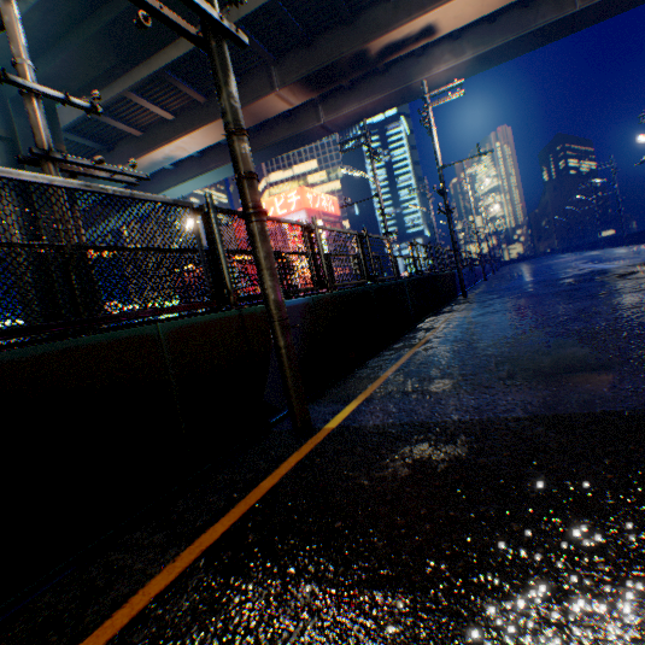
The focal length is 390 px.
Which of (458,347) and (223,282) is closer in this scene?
(223,282)

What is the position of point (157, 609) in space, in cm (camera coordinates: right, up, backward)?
(-77, -135, -185)

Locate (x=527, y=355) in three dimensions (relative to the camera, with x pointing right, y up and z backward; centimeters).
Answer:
(267, -43, -491)

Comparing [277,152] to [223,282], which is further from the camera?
[277,152]

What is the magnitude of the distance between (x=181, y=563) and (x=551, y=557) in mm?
1867

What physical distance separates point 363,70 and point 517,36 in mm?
8338

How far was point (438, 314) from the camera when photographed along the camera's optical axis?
1277cm

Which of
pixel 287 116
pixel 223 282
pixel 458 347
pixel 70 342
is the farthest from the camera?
pixel 287 116

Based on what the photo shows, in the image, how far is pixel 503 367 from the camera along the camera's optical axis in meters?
4.61

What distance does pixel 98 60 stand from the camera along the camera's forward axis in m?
16.0

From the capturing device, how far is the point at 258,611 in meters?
1.68

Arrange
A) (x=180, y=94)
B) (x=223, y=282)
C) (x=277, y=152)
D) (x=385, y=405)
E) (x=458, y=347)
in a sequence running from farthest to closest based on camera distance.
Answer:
(x=277, y=152) → (x=180, y=94) → (x=458, y=347) → (x=223, y=282) → (x=385, y=405)

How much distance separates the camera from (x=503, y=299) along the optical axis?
12785mm

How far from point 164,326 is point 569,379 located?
3814 millimetres

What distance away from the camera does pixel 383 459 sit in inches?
113

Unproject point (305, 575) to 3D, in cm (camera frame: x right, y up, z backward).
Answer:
(-8, -120, -184)

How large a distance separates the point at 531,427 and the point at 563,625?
1.72 metres

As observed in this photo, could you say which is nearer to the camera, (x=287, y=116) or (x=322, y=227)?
(x=322, y=227)

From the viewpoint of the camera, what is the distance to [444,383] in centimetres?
447

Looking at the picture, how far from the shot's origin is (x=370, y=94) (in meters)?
23.6

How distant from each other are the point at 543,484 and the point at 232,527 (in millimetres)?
1852

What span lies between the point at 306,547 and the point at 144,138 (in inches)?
1115

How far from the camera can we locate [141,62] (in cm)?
1745
